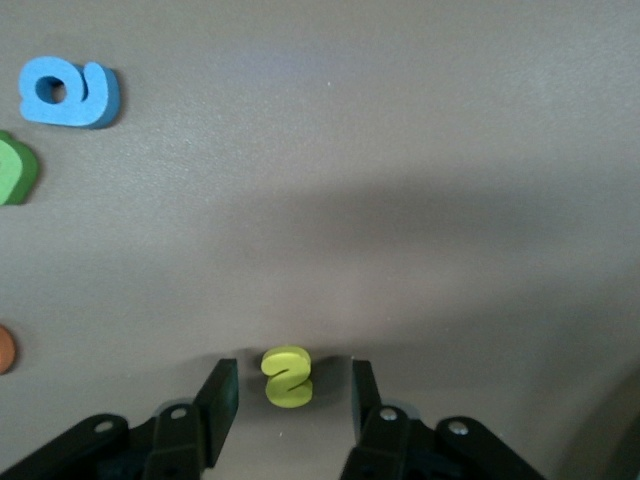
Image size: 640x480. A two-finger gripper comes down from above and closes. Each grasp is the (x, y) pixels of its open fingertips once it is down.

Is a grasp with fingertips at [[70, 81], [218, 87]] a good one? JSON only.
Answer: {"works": false, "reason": "finger_hits_object"}

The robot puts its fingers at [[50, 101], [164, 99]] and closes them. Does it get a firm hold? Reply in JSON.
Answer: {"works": false, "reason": "finger_hits_object"}

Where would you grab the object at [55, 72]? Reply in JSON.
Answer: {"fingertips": [[72, 34], [77, 158]]}

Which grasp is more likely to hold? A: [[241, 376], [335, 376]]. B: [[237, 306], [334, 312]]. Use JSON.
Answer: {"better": "A", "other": "misses"}

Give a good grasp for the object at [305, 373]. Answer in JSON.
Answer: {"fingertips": [[241, 378], [337, 372]]}

